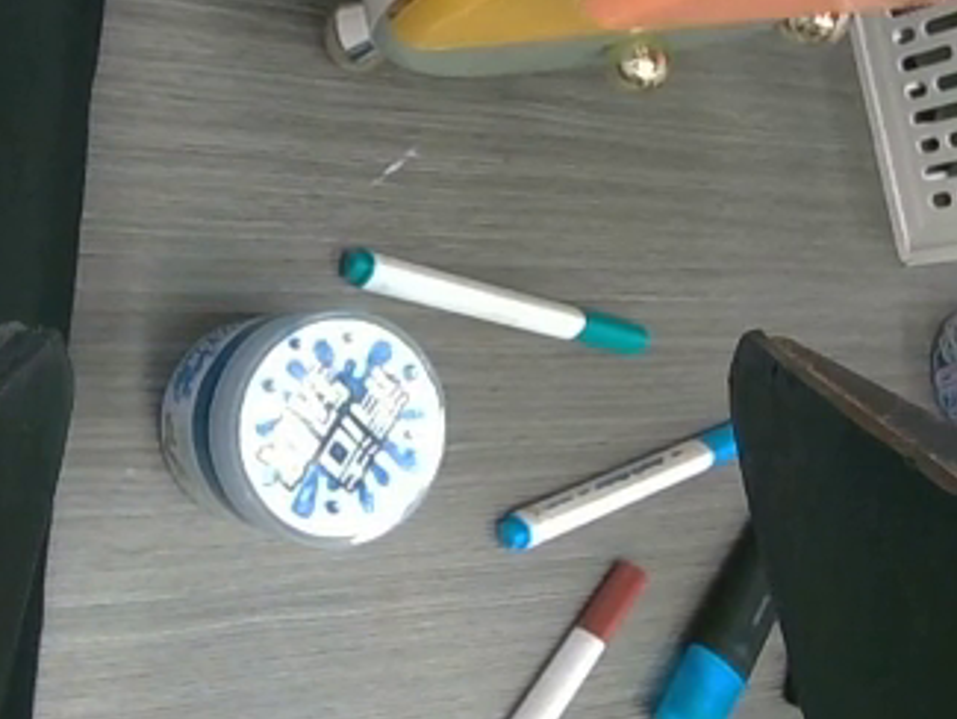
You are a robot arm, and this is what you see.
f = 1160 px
Q1. To push the round blue-patterned tin at pixel (x=298, y=419) aside, should the gripper travel along the right or left part of the frame? Return JSON.
A1. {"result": "left"}

Q2. Does the round blue-patterned tin at pixel (x=298, y=419) fall inside the left half of the frame? Return JSON.
A2. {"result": "yes"}

